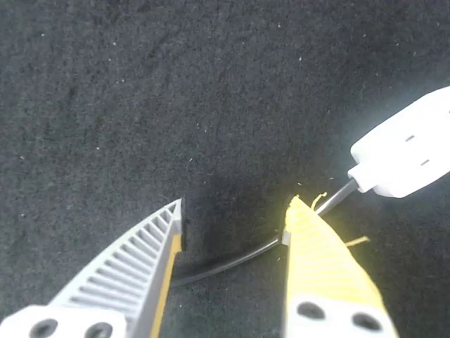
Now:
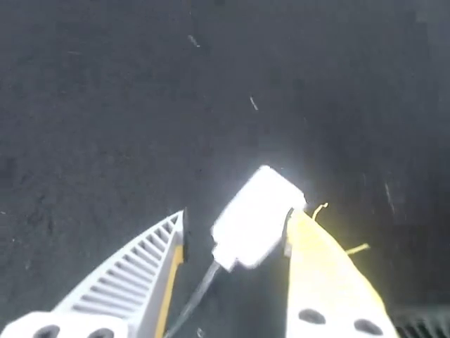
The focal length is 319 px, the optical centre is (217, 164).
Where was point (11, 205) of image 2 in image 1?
[121, 50]
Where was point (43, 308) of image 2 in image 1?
[142, 178]
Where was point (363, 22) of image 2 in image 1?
out of view
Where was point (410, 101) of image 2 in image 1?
out of view
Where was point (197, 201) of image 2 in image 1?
[337, 108]
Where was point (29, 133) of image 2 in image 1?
out of view
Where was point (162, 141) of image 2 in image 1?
[313, 19]
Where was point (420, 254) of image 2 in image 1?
out of view
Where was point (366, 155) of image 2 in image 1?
out of view
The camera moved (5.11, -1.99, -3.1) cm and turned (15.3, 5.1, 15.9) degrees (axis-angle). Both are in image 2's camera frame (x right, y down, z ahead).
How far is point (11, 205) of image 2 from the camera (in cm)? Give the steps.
In image 1: (121, 50)
Lens distortion: small
With the camera's turn undone = (121, 50) rotated by (-15.3, -5.1, -15.9) degrees = (79, 170)
Parallax in x = 79 - 11 = 68 px
Pixels from centre = 79 - 217 = -138 px
Depth = (focal length · move right - pixels from centre · move ahead) / parallax = (319 · 5.11 - (-138) · (-3.1)) / 68 = (1630.09 - 427.8) / 68 = 1202.29 / 68 = 17.7 cm
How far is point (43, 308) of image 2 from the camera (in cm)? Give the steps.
In image 1: (142, 178)
Lens distortion: small
With the camera's turn undone = (142, 178) rotated by (-15.3, -5.1, -15.9) degrees = (126, 293)
Parallax in x = 126 - 43 = 83 px
Pixels from centre = 126 - 217 = -91 px
Depth = (focal length · move right - pixels from centre · move ahead) / parallax = (319 · 5.11 - (-91) · (-3.1)) / 83 = (1630.09 - 282.1) / 83 = 1347.99 / 83 = 16.2 cm
